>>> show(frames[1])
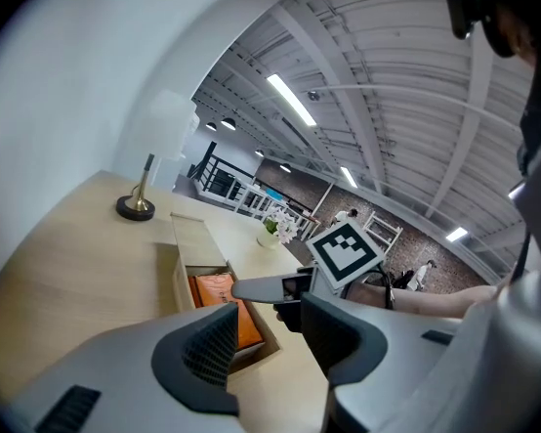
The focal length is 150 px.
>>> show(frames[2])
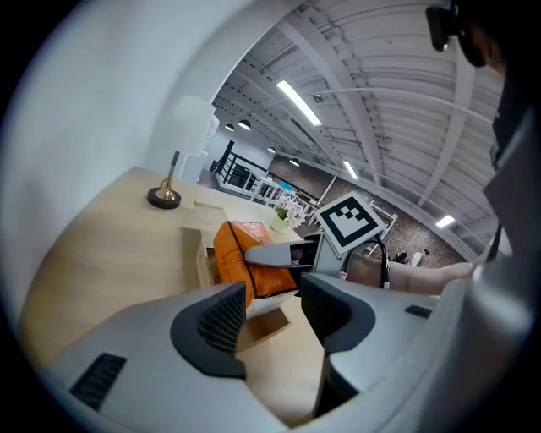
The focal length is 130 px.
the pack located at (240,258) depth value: 0.18 m
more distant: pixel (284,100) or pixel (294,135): pixel (294,135)
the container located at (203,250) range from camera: 0.24 m
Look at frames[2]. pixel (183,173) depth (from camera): 1.34 m
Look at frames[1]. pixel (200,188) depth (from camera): 3.41 m
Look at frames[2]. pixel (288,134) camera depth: 4.57 m
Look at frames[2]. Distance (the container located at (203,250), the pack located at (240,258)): 0.12 m
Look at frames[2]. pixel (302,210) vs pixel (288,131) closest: pixel (302,210)
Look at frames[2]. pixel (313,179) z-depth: 5.26 m
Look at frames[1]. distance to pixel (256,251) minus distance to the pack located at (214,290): 0.41 m
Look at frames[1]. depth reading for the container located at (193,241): 0.33 m
